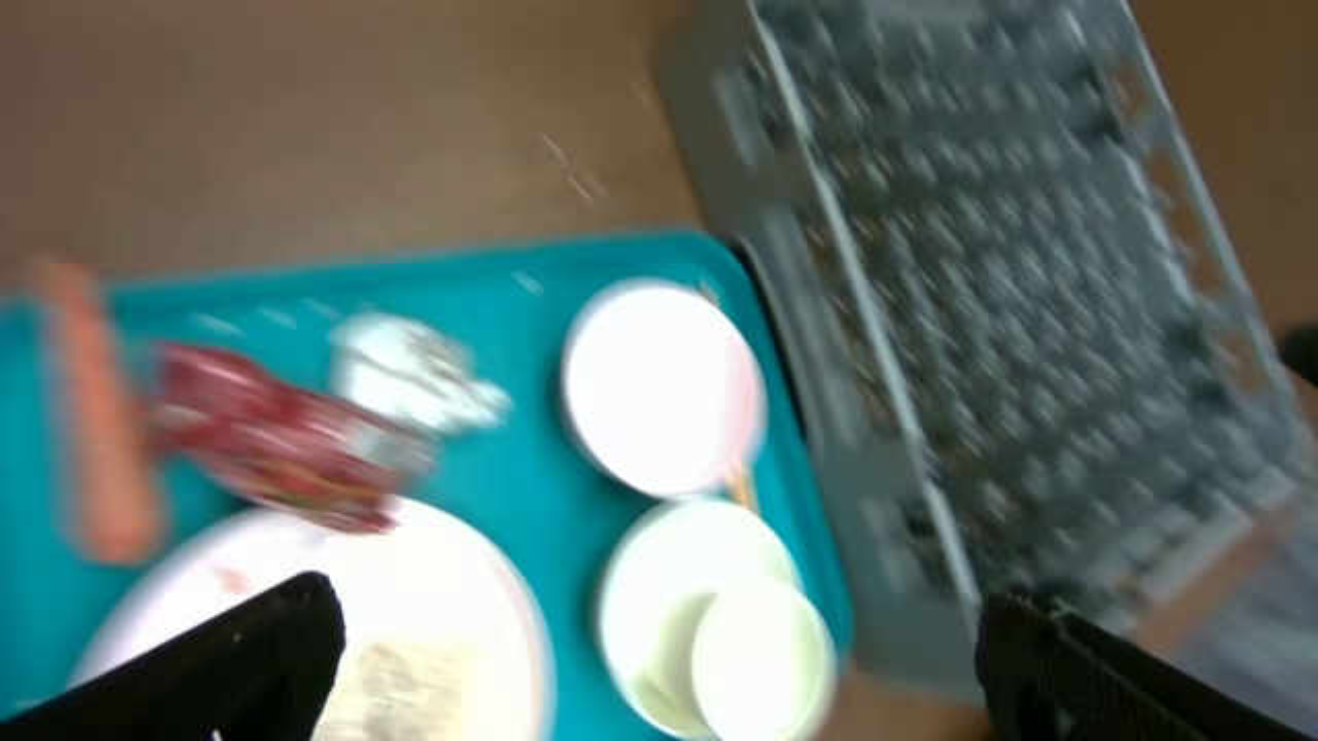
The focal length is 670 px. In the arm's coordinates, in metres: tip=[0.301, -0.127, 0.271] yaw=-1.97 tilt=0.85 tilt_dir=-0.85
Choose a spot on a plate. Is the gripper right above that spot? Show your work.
Plate: at (441, 610)
Going straight down, the gripper lands at: (405, 578)
Error right in the image ~ 0.018 m
Error up in the image ~ -0.015 m
Image right, in the arm's axes = (cos(yaw), sin(yaw)) = (cos(-1.97), sin(-1.97)) = (-0.389, -0.921)
Image up, in the arm's axes = (-sin(yaw), cos(yaw)) = (0.921, -0.389)
Move = error right * image right + error up * image up = 0.018 * (-0.389, -0.921) + (-0.015) * (0.921, -0.389) = (-0.021, -0.011) m
New position = tip + move = (0.301, -0.127) + (-0.021, -0.011) = (0.280, -0.138) m
Length of the move = sqrt((-0.021)**2 + (-0.011)**2) = 0.024 m
Lined up (within 0.02 m)? 0.024 >= 0.02, so no
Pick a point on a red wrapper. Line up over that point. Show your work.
Red wrapper: at (299, 451)
Going straight down, the gripper lands at: (405, 578)
Error right in the image ~ -0.055 m
Error up in the image ~ 0.056 m
Image right, in the arm's axes = (cos(yaw), sin(yaw)) = (cos(-1.97), sin(-1.97)) = (-0.389, -0.921)
Image up, in the arm's axes = (-sin(yaw), cos(yaw)) = (0.921, -0.389)
Move = error right * image right + error up * image up = -0.055 * (-0.389, -0.921) + 0.056 * (0.921, -0.389) = (0.073, 0.029) m
New position = tip + move = (0.301, -0.127) + (0.073, 0.029) = (0.374, -0.098) m
Length of the move = sqrt(0.073**2 + 0.029**2) = 0.079 m
Lined up already (within 0.02 m)? 0.079 >= 0.02, so no
